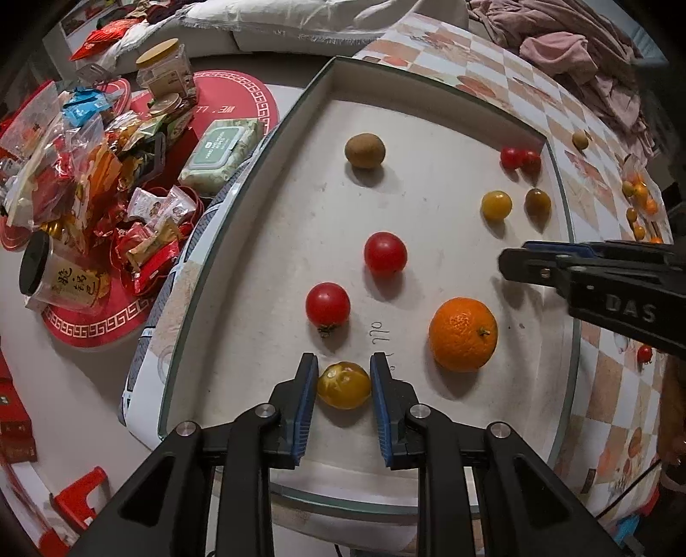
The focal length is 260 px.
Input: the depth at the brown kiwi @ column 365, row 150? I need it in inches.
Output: 5.7
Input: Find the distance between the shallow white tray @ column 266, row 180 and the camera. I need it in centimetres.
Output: 14.2
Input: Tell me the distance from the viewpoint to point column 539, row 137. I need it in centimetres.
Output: 16.5
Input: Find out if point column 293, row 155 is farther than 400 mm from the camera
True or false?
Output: false
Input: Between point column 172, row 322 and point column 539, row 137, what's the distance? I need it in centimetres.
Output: 33.0
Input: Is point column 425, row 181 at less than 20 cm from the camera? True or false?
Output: true
